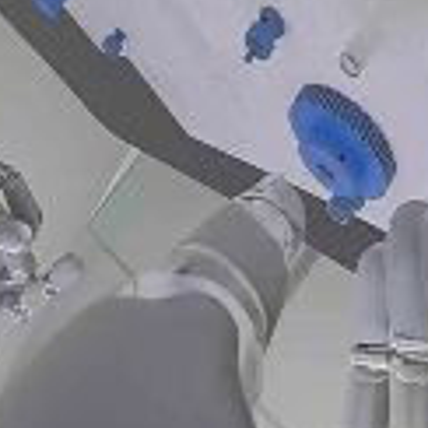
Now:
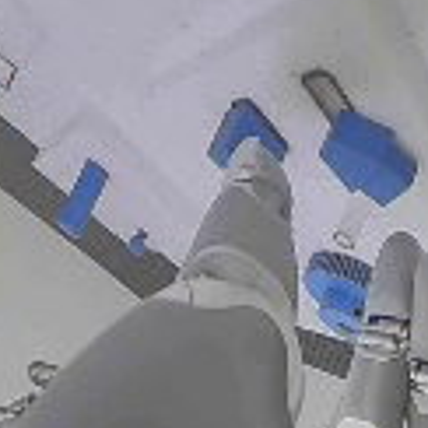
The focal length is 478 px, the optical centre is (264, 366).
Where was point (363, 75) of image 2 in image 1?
out of view
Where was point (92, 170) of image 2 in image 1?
out of view
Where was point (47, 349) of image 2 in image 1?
out of view
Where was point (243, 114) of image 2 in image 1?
out of view
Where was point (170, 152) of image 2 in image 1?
out of view
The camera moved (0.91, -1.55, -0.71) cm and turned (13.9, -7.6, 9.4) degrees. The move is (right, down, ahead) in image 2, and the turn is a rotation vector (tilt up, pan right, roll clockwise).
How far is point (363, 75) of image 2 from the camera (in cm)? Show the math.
Same point in image 1: out of view, so can't triangulate
Estimated depth ~ 10.9 cm
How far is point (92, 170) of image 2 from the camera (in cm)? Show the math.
Same point in image 1: out of view, so can't triangulate
Estimated depth ~ 24.8 cm
